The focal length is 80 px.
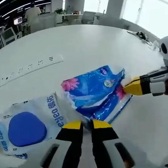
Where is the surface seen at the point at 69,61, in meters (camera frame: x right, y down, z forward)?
(-0.048, -0.074, 0.256)

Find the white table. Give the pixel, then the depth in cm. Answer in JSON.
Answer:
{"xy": [88, 44], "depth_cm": 35.0}

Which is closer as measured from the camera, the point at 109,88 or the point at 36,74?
the point at 109,88

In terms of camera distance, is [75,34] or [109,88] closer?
[109,88]

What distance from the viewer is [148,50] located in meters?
0.49

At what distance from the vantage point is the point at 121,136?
12.9cm

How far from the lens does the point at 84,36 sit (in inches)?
16.74

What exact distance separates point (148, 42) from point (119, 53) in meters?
1.02

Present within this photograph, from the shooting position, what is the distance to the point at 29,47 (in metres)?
0.33

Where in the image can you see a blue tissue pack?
(94, 91)

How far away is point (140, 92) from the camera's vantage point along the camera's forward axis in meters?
0.13

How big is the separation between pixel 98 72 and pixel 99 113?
91 mm

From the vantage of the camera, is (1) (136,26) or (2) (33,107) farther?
(1) (136,26)

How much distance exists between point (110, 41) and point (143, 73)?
0.934 feet

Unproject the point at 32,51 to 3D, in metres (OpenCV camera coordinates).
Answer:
(-0.250, -0.156, 0.298)

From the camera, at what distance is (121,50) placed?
1.162 ft

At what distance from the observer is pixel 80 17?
218.7 centimetres

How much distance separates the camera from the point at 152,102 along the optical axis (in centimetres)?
18.3

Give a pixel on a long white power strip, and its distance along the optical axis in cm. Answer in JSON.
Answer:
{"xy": [32, 69], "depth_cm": 22.6}

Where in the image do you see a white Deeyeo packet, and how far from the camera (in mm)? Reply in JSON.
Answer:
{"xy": [26, 127], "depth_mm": 111}

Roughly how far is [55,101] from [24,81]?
0.14 metres
